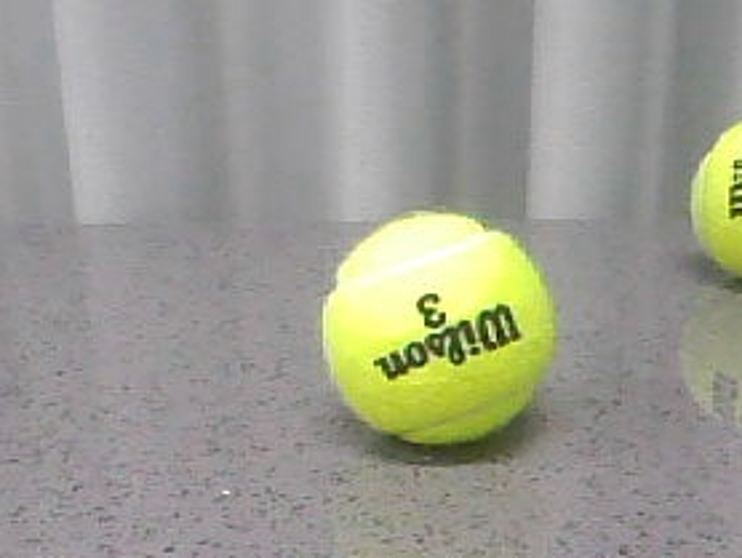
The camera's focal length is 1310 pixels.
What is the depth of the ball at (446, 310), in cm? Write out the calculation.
Actual size: about 6.4 cm
Edge pixels: (387, 430), (488, 227)
Size in pixels = sqrt((488 - 387)^2 + (430 - 227)^2) = 227 px
Distance = focal length * actual size / size in pixels = 1310 * 6.4 / 227 = 36.9 cm
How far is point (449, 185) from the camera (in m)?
0.664
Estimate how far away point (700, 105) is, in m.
0.639
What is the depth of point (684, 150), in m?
0.649
